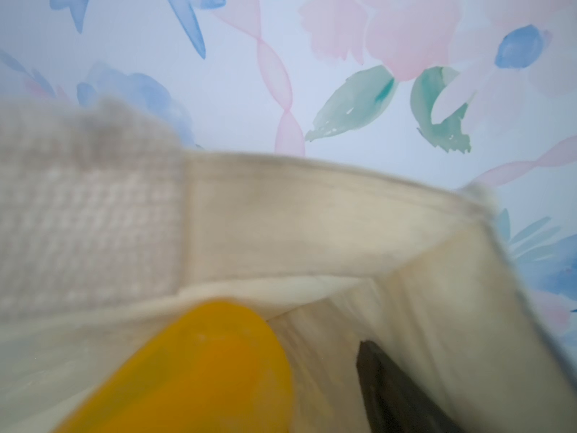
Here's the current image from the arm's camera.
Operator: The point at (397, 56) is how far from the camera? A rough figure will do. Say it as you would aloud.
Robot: Nine inches.
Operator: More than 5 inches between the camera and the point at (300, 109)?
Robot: Yep.
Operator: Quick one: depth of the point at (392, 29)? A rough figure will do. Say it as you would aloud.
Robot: Eight inches.
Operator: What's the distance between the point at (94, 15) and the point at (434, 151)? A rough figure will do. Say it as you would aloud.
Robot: Fourteen inches.
